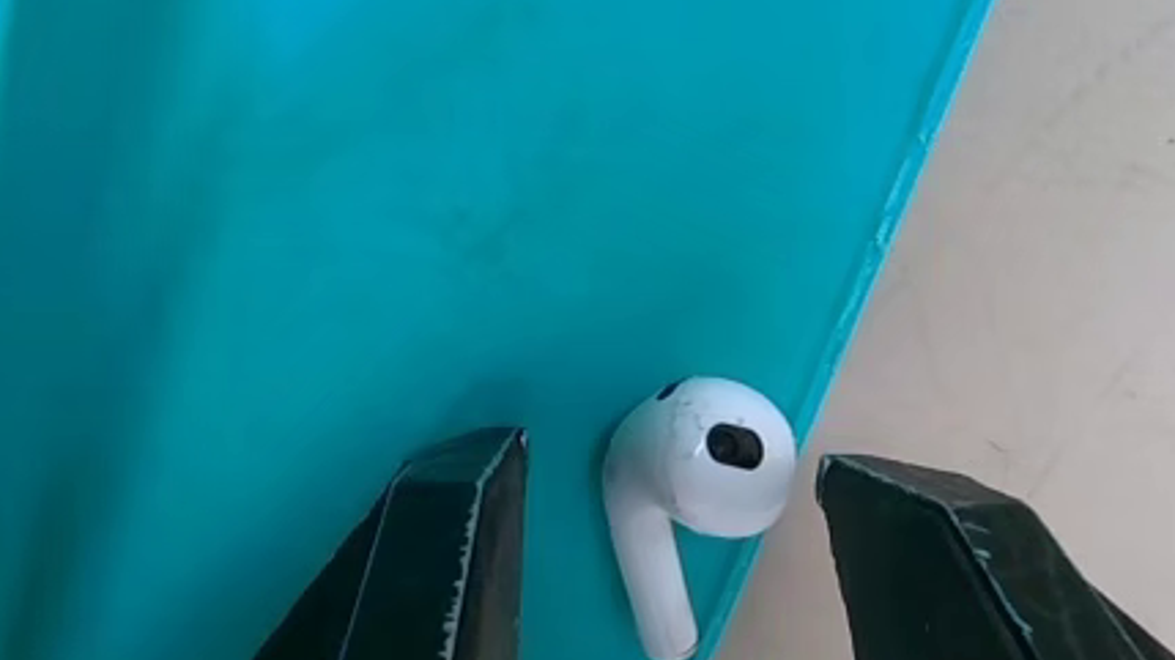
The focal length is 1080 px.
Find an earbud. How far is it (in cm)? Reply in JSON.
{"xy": [688, 480], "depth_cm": 10.0}
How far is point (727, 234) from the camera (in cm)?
10.5
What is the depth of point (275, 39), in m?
0.095
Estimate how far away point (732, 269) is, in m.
0.106
